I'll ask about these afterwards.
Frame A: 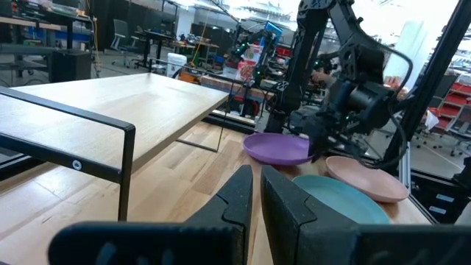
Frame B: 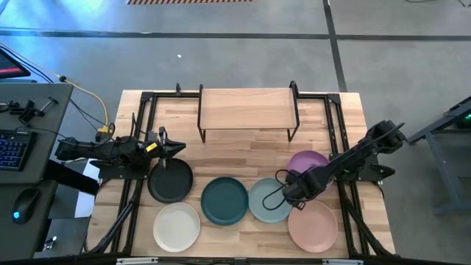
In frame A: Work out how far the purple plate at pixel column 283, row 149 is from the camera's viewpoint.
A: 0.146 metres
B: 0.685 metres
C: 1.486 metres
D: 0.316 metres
B: 0.685 metres
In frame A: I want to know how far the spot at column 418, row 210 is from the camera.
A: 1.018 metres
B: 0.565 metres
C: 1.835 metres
B: 0.565 metres
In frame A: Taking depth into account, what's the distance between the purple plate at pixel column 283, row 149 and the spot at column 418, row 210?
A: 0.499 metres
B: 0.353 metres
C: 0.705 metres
B: 0.353 metres
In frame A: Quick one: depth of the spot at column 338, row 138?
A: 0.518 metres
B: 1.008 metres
A: 0.518 metres
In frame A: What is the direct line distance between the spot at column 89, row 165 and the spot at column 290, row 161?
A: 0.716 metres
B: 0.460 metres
B: 0.460 metres
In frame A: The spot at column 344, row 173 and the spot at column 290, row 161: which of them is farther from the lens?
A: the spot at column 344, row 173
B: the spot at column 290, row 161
A: the spot at column 344, row 173
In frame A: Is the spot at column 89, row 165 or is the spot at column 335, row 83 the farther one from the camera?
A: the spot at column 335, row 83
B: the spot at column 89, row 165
A: the spot at column 335, row 83
